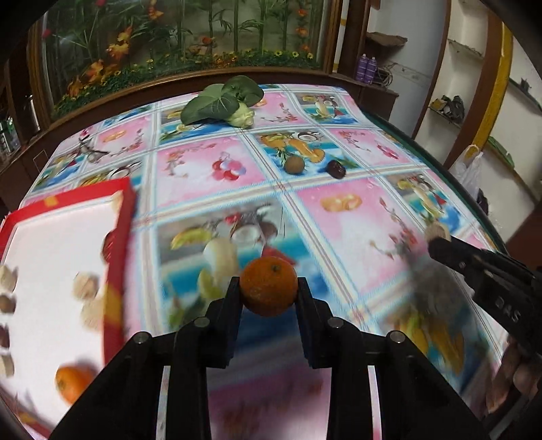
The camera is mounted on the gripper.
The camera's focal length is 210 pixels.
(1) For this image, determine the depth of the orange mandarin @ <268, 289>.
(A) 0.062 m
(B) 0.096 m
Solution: B
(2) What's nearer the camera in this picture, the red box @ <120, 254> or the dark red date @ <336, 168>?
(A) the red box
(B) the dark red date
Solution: A
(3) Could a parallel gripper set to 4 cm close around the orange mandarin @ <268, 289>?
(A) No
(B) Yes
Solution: B
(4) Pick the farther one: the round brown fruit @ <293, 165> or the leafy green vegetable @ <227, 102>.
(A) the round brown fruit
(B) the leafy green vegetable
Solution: B
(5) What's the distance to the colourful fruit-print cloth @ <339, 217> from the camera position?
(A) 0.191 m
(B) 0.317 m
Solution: A
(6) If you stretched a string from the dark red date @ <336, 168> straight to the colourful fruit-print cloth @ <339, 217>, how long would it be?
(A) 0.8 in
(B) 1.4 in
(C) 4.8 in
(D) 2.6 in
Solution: D
